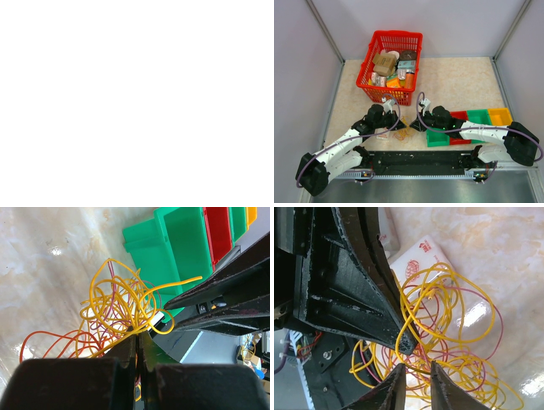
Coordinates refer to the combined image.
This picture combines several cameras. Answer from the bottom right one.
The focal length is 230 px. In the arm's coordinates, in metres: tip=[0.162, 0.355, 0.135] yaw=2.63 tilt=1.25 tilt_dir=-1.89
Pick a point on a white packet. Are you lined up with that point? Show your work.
White packet: pixel (422, 257)
Where the gripper would land, going straight down: (473, 386)
Gap right in the picture: about -0.047 m
Gap up in the picture: about 0.161 m
Picture right, in the arm's axes = (cos(yaw), sin(yaw)) = (cos(2.63), sin(2.63)) = (-0.872, 0.490)
Picture up, in the arm's axes = (-sin(yaw), cos(yaw)) = (-0.490, -0.872)
Move = gap right * picture right + gap up * picture up = -0.047 * (-0.872, 0.490) + 0.161 * (-0.490, -0.872) = (-0.038, -0.163) m
New position = tip + move = (0.162, 0.355) + (-0.038, -0.163) = (0.124, 0.192) m
Length of the move = sqrt((-0.038)^2 + (-0.163)^2) = 0.167 m
Lined up (within 0.02 m)? 0.167 >= 0.02, so no
